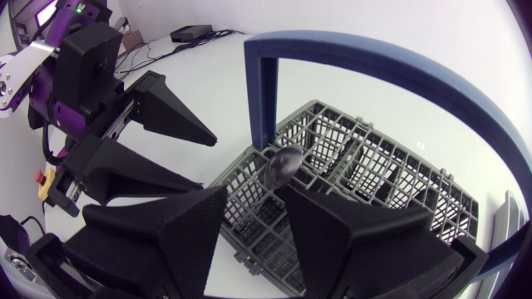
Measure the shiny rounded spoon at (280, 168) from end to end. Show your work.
Actual span ≈ 4.0 cm
Edge pixels: (267, 187), (297, 145)
Span in pixels = √((297 - 267)² + (187 - 145)²) = 52 px
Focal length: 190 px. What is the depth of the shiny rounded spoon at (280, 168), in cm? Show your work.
Depth = focal length · actual span / span in pixels = 190 · 4.0 / 52 = 14.6 cm
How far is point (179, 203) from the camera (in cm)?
7.4
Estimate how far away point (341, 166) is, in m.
0.17
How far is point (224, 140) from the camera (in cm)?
32.3
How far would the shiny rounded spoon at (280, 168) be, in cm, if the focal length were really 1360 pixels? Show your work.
Depth = focal length · actual span / span in pixels = 1360 · 4.0 / 52 = 104.6 cm
